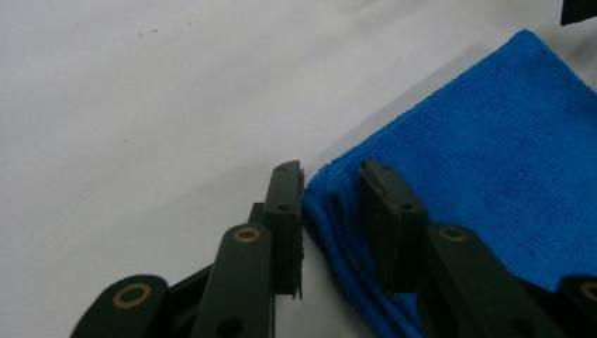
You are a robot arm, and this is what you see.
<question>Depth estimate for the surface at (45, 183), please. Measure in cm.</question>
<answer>About 10.2 cm from the camera.</answer>
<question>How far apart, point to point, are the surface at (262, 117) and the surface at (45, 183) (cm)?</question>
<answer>Just about 7.9 cm.</answer>
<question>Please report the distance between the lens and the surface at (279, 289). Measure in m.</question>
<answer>0.073 m.</answer>
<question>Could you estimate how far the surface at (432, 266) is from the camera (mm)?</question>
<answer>65 mm from the camera.</answer>
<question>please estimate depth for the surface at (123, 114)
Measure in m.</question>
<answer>Approximately 0.116 m.</answer>
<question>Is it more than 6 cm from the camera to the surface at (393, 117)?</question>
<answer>yes</answer>
